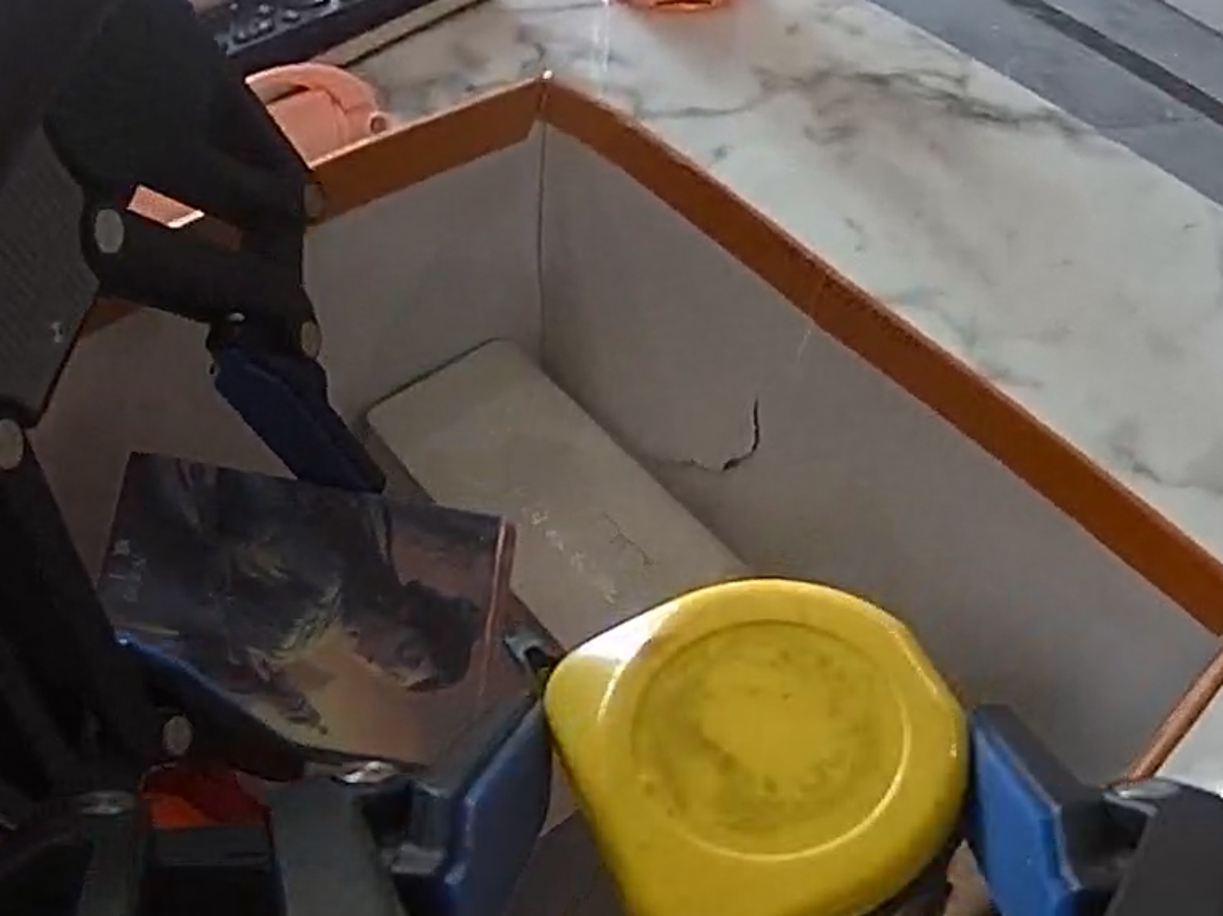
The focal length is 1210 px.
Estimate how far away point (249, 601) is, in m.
0.230
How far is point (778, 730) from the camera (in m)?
0.125
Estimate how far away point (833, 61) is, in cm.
53.6
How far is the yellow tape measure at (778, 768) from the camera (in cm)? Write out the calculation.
True span ~ 4.0 cm
Opposite edges: (600, 858), (948, 684)
Span in pixels = sqrt((948 - 600)**2 + (858 - 684)**2) = 389 px
Distance = focal length * true span / span in pixels = 1210 * 4.0 / 389 = 12.4 cm
